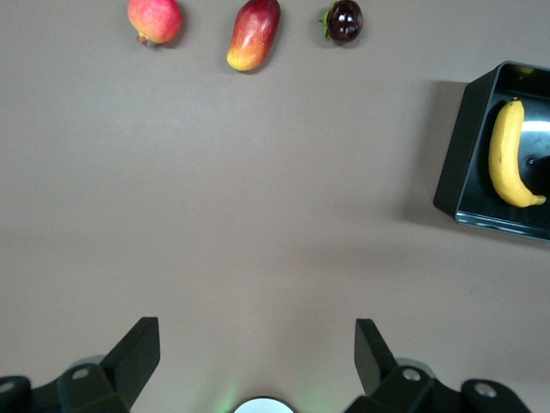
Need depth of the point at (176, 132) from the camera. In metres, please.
0.602 metres from the camera.

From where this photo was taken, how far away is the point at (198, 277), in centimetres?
Somewhere near 65.2 centimetres.

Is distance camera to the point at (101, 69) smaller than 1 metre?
yes

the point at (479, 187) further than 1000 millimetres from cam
no

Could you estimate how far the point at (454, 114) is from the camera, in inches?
The point at (454, 114) sits about 23.0 inches away.

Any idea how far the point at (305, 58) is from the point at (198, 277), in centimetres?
Roughly 45.0 centimetres in a straight line.

